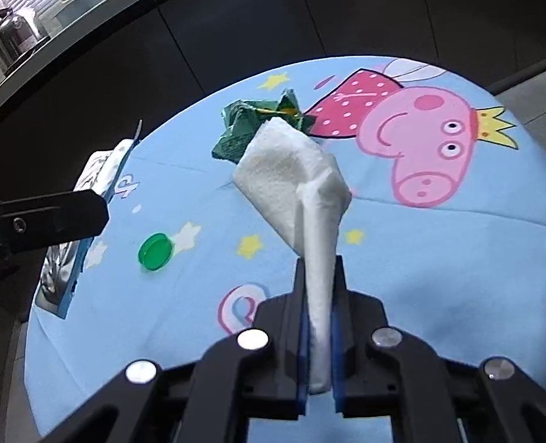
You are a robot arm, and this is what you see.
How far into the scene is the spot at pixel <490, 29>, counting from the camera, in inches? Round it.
About 35 inches.
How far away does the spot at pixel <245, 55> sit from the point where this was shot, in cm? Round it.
It's roughly 85 centimetres from the lens.
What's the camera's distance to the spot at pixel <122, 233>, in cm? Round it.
Approximately 39 centimetres.
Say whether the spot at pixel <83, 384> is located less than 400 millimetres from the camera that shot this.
Yes.
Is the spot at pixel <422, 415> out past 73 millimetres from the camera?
No.
